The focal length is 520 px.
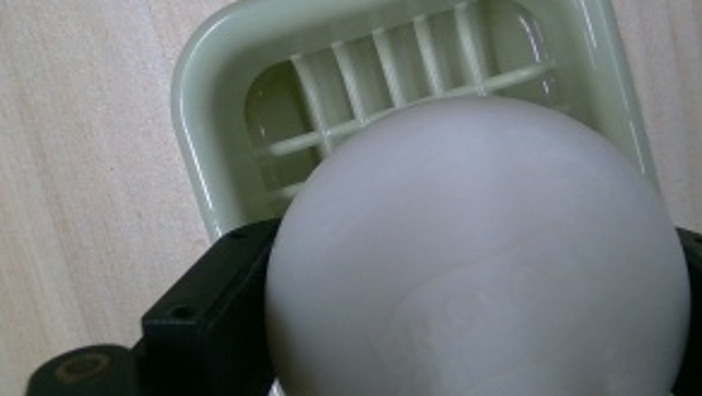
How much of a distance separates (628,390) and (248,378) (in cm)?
5.2

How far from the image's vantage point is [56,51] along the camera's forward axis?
142mm

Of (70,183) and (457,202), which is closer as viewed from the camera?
(457,202)

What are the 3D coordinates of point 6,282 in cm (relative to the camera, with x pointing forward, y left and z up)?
(15.1, 9.2, -2.3)

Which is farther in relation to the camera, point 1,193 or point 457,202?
point 1,193

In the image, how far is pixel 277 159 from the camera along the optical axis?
11.3cm

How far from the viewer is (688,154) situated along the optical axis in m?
0.123

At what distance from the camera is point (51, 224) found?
147mm

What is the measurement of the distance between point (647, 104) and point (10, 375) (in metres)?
0.185

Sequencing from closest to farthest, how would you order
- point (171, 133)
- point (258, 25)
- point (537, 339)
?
point (537, 339) → point (258, 25) → point (171, 133)

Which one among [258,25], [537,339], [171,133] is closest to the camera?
[537,339]

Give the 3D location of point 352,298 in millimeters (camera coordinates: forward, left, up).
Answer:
(66, 0, -13)

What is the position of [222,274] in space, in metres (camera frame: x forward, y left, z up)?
(0.076, 0.018, -0.011)

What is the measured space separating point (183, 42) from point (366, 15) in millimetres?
59

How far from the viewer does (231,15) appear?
99mm

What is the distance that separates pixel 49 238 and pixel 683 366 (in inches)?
5.94

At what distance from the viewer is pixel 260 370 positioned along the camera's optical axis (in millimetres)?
78

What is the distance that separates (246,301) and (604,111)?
0.237 feet

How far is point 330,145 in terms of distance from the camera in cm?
11.5

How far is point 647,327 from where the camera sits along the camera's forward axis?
6.4cm

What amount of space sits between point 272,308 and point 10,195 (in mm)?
109

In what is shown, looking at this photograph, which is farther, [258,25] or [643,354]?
[258,25]

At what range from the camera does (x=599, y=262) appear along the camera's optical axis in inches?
2.43
